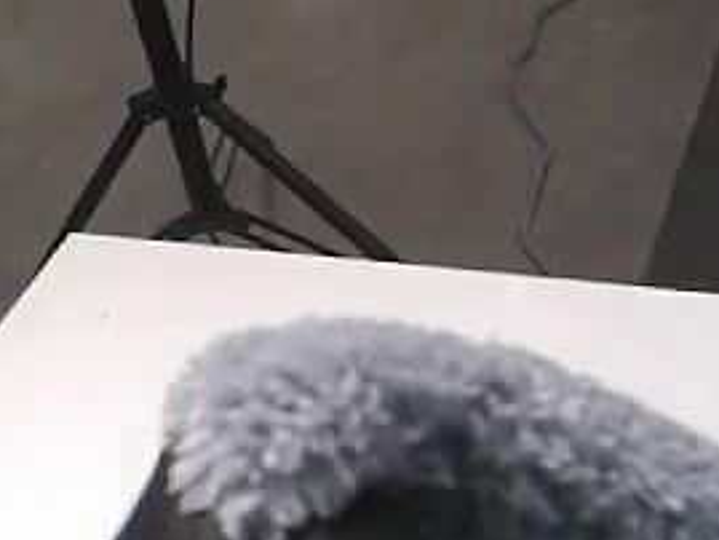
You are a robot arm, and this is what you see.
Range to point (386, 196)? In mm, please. Looks like 1877 mm.
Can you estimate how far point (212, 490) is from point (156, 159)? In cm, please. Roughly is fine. It's about 197 cm.
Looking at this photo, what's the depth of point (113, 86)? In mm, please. It's about 2291 mm away.
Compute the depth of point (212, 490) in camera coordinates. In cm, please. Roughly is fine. 10 cm or so.
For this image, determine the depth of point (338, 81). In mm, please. That's 2162 mm.
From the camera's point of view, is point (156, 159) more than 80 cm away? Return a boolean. True
